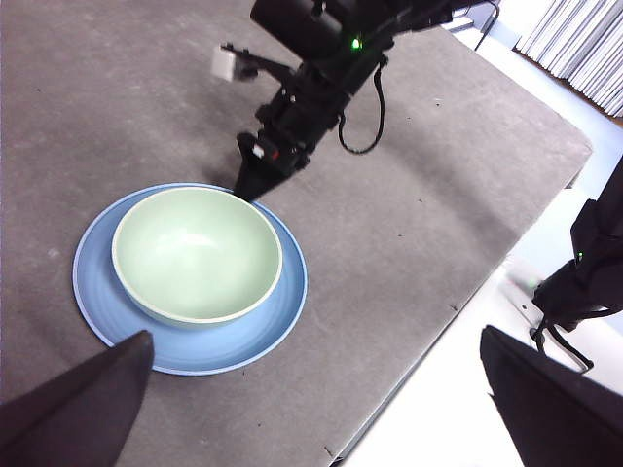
### Identify the one closer to the camera: point column 10, row 432 or the bowl @ column 196, row 253.
Point column 10, row 432

### Identify the one closer to the camera: point column 22, row 37 or the plate @ column 284, row 309.
The plate @ column 284, row 309

### Identify the one closer to the camera: the black stand @ column 584, row 282 or point column 541, row 401.
Point column 541, row 401

### Identify the one closer to the camera: point column 196, row 310 or point column 4, row 71.
Point column 196, row 310

